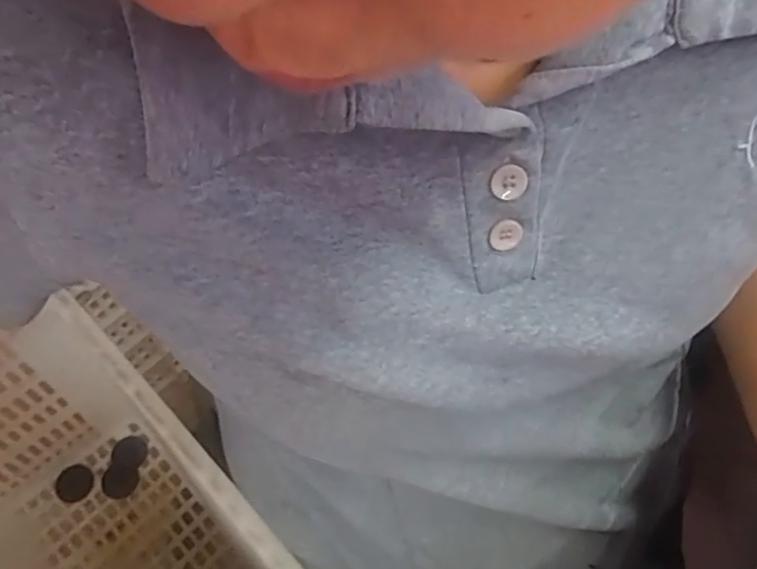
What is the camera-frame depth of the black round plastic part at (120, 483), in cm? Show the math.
Edges: (101, 480), (139, 480)
Actual size across the line of sight ≈ 4.7 cm
Size in pixels = 139 − 101 = 38 px
Focal length ≈ 580 px
Depth = focal length × actual size / size in pixels = 580 × 4.7 / 38 = 71.7 cm
